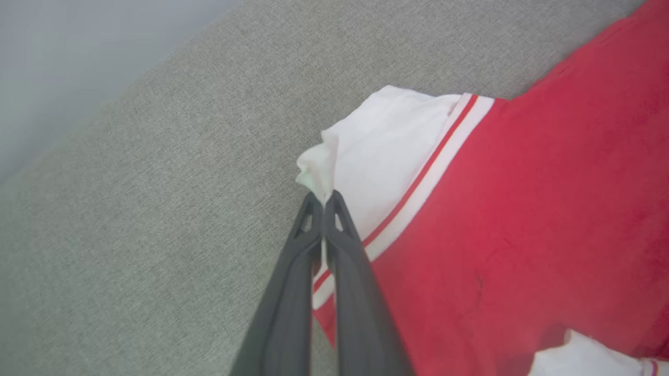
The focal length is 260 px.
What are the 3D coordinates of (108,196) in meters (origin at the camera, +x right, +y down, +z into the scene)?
(-0.159, 0.013, 0.173)

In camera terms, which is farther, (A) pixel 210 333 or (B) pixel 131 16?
(B) pixel 131 16

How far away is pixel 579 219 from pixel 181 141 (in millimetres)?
276

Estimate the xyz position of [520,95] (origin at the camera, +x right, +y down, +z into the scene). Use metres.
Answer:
(0.133, -0.060, 0.180)

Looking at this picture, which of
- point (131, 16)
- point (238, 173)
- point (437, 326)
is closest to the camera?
point (437, 326)

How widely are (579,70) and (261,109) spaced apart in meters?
0.238

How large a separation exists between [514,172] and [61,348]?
0.323 metres

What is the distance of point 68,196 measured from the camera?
0.175 meters

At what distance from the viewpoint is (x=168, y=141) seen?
0.595ft

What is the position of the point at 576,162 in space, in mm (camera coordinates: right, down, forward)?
(166, -11, 170)

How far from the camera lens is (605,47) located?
18.5 cm

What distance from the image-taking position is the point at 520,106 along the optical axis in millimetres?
179

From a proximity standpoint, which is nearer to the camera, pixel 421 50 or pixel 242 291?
pixel 242 291

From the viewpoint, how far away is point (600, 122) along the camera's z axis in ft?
0.569

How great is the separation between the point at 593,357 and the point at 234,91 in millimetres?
289

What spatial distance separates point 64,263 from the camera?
0.163 metres

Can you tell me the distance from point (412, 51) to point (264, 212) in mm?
158

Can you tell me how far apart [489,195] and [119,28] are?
0.410 metres

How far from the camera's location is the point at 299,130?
0.178 m

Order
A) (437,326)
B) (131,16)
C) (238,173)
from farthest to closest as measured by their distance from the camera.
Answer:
(131,16) > (238,173) > (437,326)

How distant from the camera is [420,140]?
0.571 ft

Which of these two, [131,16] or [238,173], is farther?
[131,16]

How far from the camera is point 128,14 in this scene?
0.893 feet
